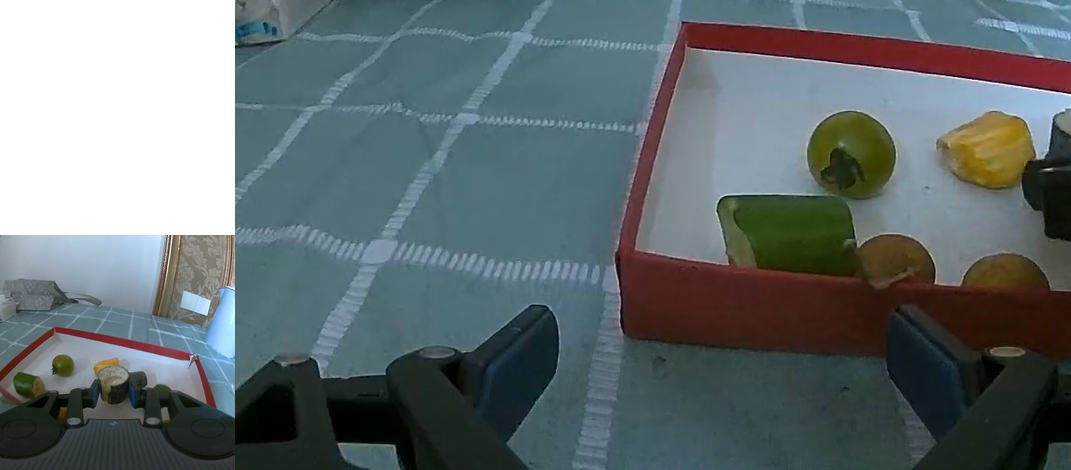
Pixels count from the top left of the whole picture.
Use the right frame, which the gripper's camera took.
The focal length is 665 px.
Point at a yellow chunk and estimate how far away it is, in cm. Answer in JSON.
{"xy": [982, 151], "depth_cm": 27.0}
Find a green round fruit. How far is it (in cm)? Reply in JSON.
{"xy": [850, 155], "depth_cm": 24.8}
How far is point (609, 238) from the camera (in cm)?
23.9
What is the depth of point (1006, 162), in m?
0.269
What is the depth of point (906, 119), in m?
0.330
